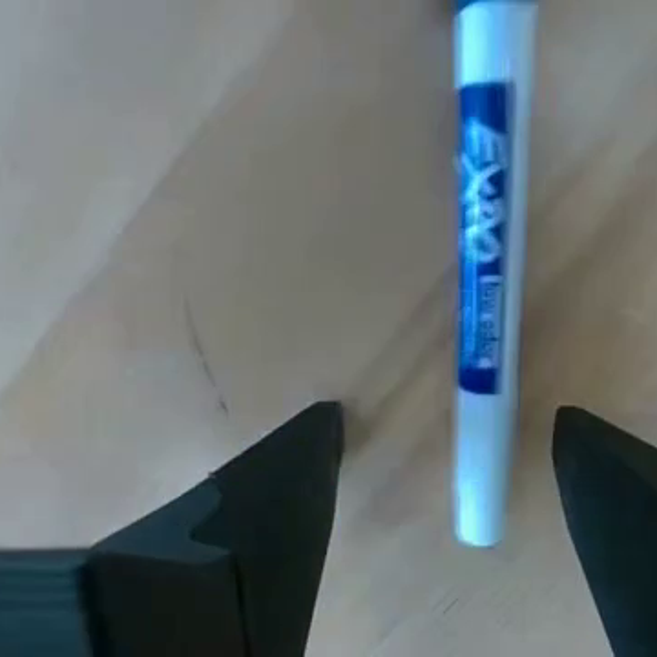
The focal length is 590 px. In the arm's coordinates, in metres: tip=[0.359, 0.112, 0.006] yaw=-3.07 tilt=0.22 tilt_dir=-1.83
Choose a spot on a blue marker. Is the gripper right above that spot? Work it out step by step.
Blue marker: pixel (482, 274)
Spot straight below the gripper: (458, 437)
Error right in the image ≈ 0.001 m
Error up in the image ≈ 0.031 m
Image right, in the arm's axes = (cos(yaw), sin(yaw)) = (cos(-3.07), sin(-3.07)) = (-0.997, -0.072)
Image up, in the arm's axes = (-sin(yaw), cos(yaw)) = (0.072, -0.997)
Move = error right × image right + error up × image up = 0.001 × (-0.997, -0.072) + 0.031 × (0.072, -0.997) = (0.001, -0.031) m
New position = tip + move = (0.359, 0.112) + (0.001, -0.031) = (0.360, 0.081) m
Length of the move = √(0.001² + (-0.031)²) = 0.031 m
Lined up (within 0.02 m)? 0.031 ≥ 0.02, so no
